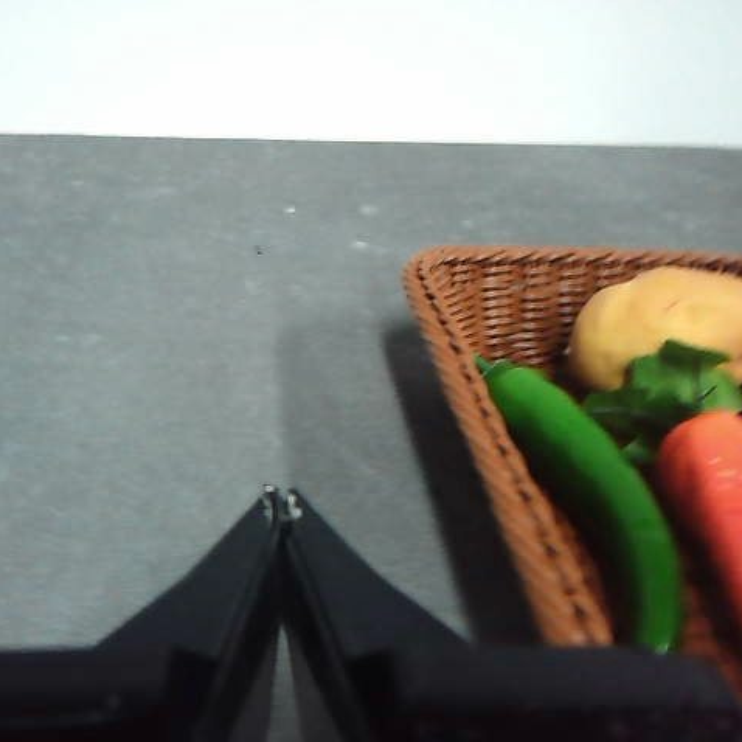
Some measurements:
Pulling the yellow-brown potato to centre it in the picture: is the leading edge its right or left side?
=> left
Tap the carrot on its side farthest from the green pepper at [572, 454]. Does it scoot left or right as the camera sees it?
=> left
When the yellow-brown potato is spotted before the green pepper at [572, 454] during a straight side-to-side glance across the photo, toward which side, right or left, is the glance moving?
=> left
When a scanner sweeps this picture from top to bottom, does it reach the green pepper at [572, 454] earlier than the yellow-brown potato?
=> no
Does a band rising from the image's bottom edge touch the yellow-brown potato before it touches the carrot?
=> no
